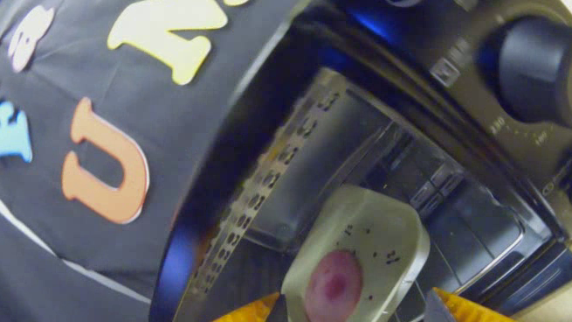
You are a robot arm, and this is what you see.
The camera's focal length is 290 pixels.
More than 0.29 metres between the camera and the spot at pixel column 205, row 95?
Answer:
yes
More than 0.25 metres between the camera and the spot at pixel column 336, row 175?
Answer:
yes
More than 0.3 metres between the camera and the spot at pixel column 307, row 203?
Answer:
yes
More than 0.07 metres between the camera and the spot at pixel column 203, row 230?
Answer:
yes
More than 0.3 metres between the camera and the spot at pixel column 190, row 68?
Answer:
yes
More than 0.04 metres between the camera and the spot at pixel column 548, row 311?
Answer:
yes
